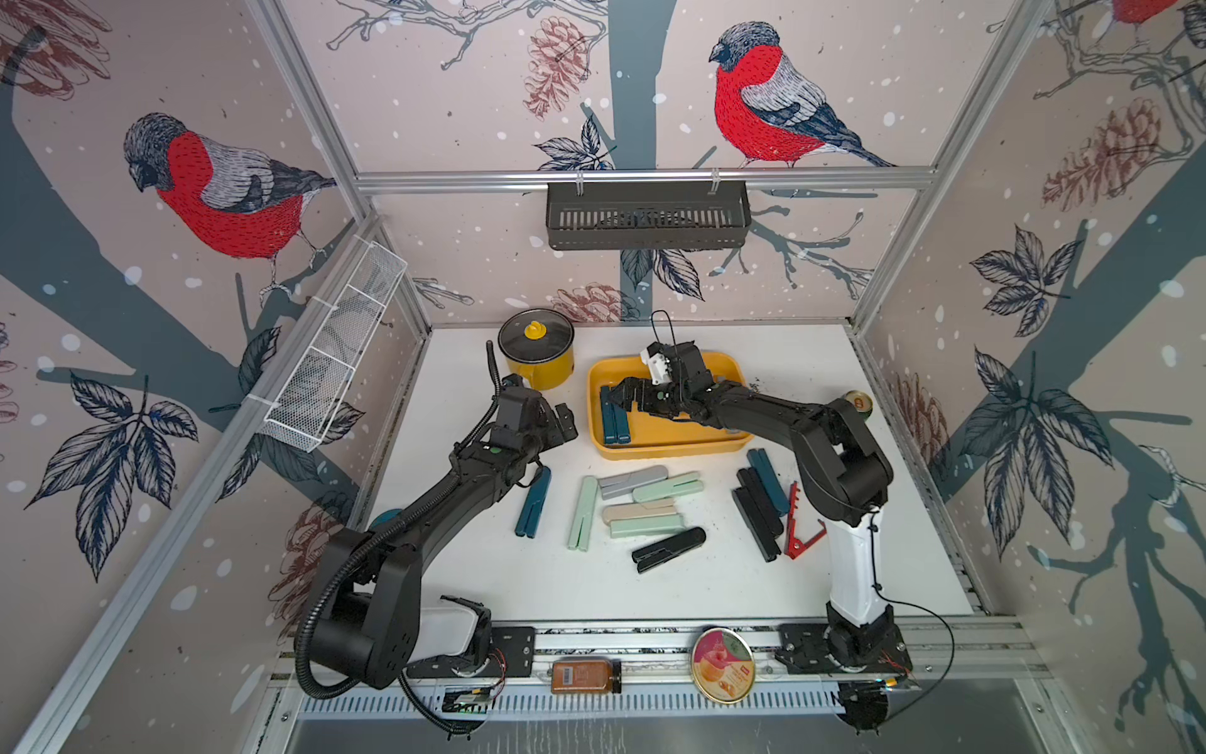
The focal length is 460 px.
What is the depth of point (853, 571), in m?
0.60
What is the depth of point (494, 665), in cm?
72.9
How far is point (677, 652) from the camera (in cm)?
75.9
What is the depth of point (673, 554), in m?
0.83
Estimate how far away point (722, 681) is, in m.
0.69
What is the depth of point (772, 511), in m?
0.87
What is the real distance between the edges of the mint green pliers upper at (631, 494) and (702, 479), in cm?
14.8
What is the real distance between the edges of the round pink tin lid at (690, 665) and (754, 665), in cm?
9.8
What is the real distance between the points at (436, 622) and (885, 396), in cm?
109.4
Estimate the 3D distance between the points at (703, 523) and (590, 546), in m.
0.22
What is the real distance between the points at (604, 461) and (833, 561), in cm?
47.9
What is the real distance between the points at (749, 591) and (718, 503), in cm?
16.3
